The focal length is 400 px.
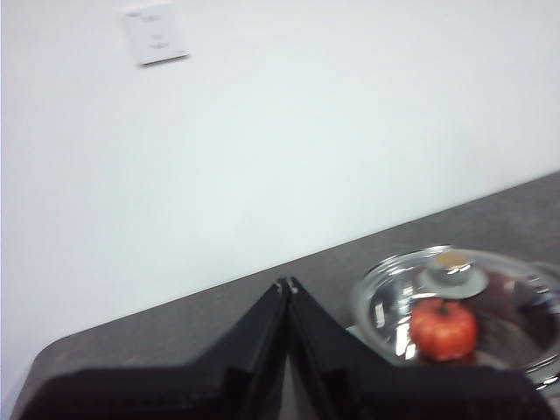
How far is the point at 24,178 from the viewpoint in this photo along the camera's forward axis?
0.703 m

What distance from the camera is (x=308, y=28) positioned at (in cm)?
79.4

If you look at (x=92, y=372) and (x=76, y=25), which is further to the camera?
(x=76, y=25)

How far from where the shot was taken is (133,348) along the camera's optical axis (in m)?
0.717

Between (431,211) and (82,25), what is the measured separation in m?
0.853

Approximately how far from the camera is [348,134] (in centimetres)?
87.5

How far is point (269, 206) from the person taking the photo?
85.9 cm

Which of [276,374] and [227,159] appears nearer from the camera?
[276,374]

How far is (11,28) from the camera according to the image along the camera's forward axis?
656 mm

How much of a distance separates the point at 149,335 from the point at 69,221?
258mm

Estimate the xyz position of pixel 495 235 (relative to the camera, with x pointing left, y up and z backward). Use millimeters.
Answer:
(-437, -53, -834)

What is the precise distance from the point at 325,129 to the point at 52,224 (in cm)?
56.4

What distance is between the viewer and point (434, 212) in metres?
1.021

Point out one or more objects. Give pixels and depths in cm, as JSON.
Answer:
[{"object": "lid", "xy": [456, 279], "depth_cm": 43.7}]

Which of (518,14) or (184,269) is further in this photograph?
(518,14)

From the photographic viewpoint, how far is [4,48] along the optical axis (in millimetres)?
659

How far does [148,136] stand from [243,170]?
0.194 meters

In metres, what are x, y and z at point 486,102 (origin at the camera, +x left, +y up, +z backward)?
(-0.483, 0.260, -0.963)
